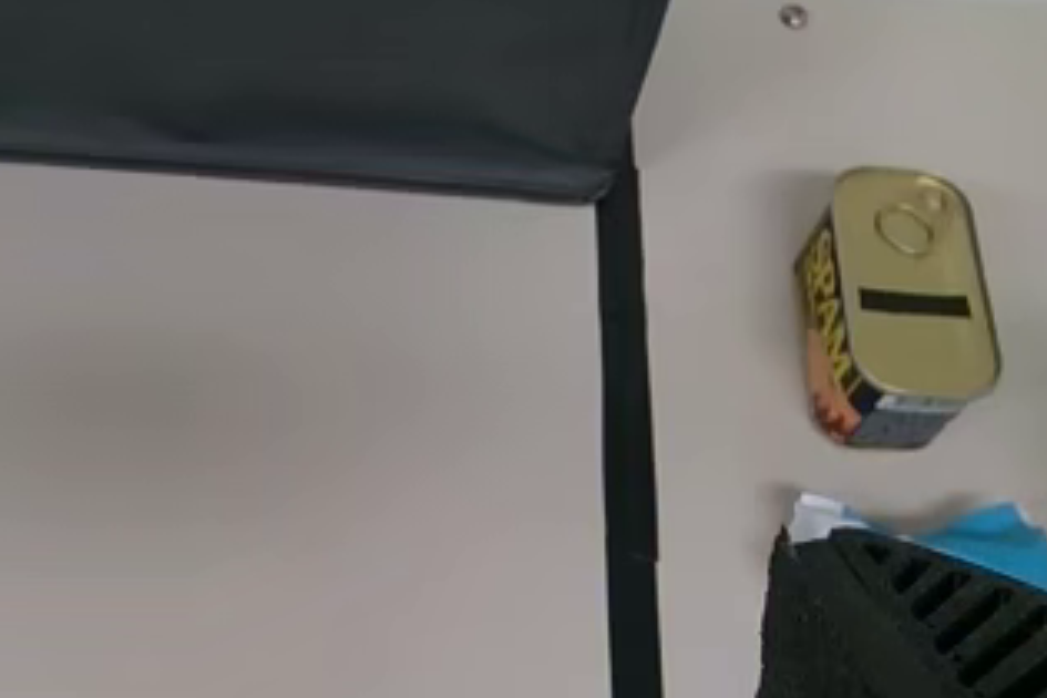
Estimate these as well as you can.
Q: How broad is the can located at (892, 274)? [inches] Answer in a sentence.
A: Measured across, the can located at (892, 274) comes to 2.5 inches.
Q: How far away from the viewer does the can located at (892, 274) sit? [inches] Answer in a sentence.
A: From the lens, the can located at (892, 274) is about 19.0 inches away.
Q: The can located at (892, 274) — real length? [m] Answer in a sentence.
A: The object referred to as the can located at (892, 274) is roughly 0.111 metres long.
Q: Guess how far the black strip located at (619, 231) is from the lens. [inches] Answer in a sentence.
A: The z-distance from the camera to the black strip located at (619, 231) is 21.0 inches.
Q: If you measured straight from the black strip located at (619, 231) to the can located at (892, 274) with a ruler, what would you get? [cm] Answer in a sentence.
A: The real-world distance between the black strip located at (619, 231) and the can located at (892, 274) is approximately 11.0 centimetres.
